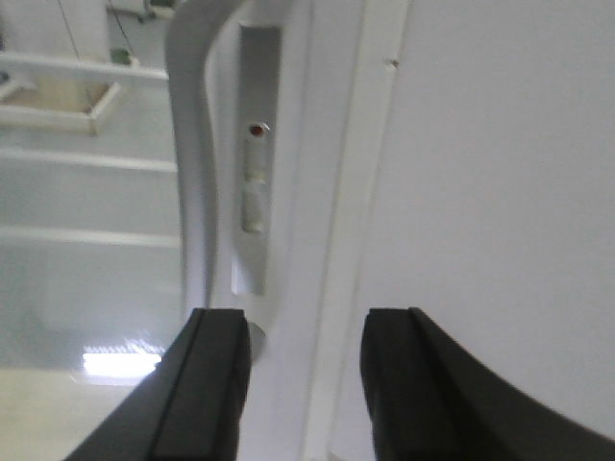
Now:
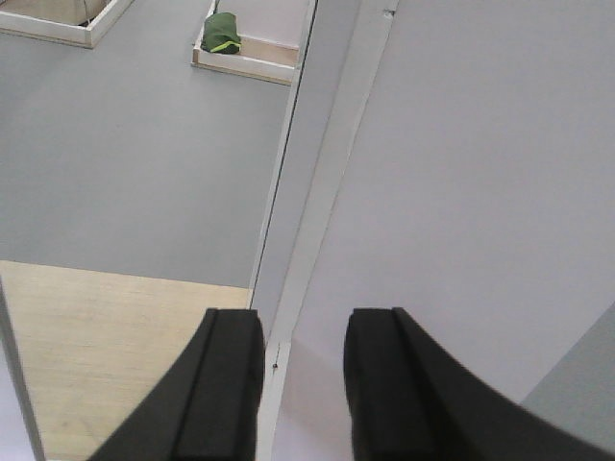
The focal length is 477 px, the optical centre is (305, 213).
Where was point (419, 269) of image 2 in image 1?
hidden
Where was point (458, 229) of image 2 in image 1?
[500, 300]
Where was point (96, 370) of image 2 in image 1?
out of view
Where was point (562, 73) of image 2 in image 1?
[602, 112]
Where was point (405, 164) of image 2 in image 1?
[428, 232]
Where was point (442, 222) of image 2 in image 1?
[480, 294]
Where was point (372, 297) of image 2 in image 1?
hidden
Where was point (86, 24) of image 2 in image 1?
[89, 111]
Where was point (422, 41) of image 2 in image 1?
[433, 93]
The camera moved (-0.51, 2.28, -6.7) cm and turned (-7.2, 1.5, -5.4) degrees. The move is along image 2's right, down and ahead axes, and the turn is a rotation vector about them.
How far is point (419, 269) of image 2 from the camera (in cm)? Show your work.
In image 1: hidden, so can't triangulate
Depth ≈ 56.1 cm
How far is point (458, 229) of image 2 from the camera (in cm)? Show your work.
In image 1: (500, 300)
Lens distortion: small
Corrected for the turn = (500, 300) rotated by (7.2, -1.5, 5.4) degrees = (476, 255)
Disparity in y = 255 - 229 = 26 px
Pixels from centre = 255 - 213 = 42 px
Depth = (focal length * move down - pixels from centre * move ahead) / disparity = (477 * 2.28 - 42 * (-6.7)) / 26 = (1087.56 - (-281.4)) / 26 = 1368.96 / 26 = 52.7 cm
